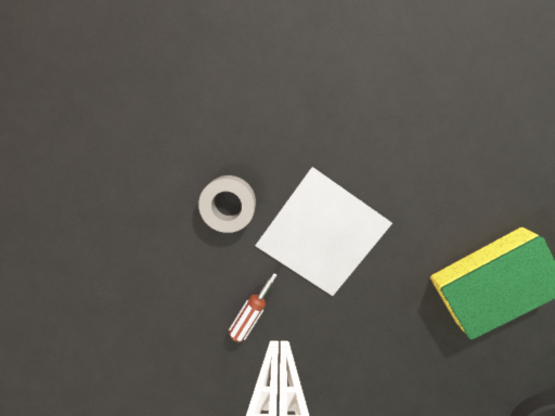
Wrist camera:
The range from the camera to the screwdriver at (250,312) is 402 mm.
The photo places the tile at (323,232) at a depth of 395 mm.
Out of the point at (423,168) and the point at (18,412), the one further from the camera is the point at (18,412).
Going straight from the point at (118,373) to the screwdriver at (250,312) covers 198 mm.
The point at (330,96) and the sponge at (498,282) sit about 258 mm from each other.
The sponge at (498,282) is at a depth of 373 mm.
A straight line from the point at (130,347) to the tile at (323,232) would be 276 mm long.
